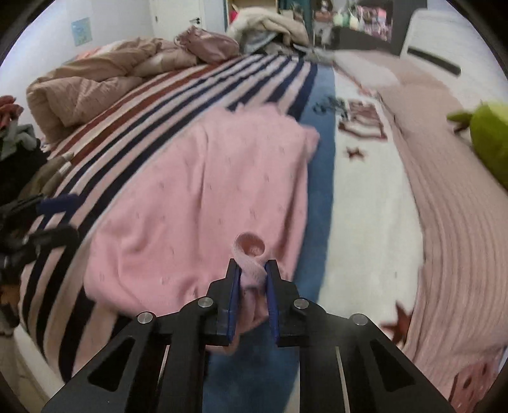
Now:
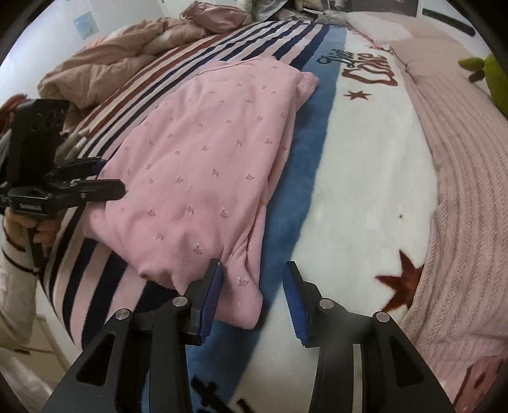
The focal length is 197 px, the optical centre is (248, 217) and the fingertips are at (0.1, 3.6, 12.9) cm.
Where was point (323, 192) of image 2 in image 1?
[334, 255]
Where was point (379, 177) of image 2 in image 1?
[378, 241]
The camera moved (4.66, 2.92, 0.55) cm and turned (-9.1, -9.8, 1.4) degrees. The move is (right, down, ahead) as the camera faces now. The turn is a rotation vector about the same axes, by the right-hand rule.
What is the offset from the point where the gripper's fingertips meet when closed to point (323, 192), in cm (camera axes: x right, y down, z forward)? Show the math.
Same point in image 1: (334, 255)
Lens distortion: too large to triangulate
Estimated depth ≈ 14.5 cm
Right of the camera ≈ 5.8 cm
Down from the camera ≈ -1.9 cm
Offset = (right, down, depth) - fingertips = (5.8, -1.9, 14.5) - (0.1, 3.6, 12.9) = (5.7, -5.5, 1.6) cm
Between the fingers? no
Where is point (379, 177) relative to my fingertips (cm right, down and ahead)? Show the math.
Same point in image 1: (378, 241)
Lens distortion: too large to triangulate
Estimated depth ≈ 13.8 cm
Right of the camera ≈ 11.2 cm
Down from the camera ≈ -3.4 cm
Offset = (right, down, depth) - fingertips = (11.2, -3.4, 13.8) - (0.1, 3.6, 12.9) = (11.1, -7.0, 0.9) cm
Between the fingers? no
